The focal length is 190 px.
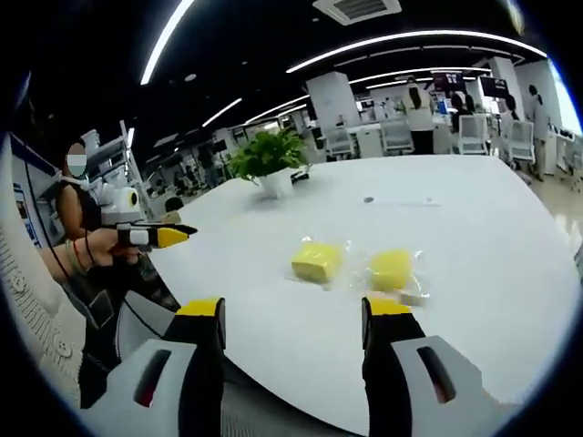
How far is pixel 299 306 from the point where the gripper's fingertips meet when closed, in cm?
23.4

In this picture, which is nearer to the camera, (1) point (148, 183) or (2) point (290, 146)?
(2) point (290, 146)

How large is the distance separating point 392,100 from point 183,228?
632.2cm

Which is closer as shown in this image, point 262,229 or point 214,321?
point 214,321

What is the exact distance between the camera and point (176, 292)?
18.42 inches

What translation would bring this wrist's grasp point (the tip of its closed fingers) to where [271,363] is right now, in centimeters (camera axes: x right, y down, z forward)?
(-4.4, 17.7, 10.7)

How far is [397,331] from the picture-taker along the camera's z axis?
62 mm

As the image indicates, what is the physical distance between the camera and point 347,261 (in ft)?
1.310

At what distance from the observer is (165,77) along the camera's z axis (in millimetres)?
2177

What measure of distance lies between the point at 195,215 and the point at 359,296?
3.919 ft

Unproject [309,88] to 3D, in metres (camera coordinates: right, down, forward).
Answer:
(0.484, -3.789, 4.826)

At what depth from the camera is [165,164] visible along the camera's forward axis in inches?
186.34

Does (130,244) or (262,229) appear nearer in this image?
(130,244)

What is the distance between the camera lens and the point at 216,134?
5.367m

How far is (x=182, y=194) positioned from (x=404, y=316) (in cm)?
616.4

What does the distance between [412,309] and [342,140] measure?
3.464 metres

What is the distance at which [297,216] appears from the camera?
2.247 feet

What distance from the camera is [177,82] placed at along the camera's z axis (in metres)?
2.515

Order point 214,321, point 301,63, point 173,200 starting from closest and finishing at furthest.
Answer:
point 214,321
point 173,200
point 301,63

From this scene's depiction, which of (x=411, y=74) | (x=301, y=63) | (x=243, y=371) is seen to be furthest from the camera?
(x=411, y=74)

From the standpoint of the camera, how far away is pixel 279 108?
526.0 centimetres

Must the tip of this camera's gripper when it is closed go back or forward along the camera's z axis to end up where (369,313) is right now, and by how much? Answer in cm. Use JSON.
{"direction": "back", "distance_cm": 4.9}

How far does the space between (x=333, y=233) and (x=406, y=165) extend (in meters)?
0.617

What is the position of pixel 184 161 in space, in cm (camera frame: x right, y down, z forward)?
(-333.9, -166.6, 508.3)

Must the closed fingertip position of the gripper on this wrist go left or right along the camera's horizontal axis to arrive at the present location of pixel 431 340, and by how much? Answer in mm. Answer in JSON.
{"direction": "right", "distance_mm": 43}

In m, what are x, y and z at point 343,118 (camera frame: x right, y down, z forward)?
(1.463, -2.790, 4.903)

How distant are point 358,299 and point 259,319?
0.189 m
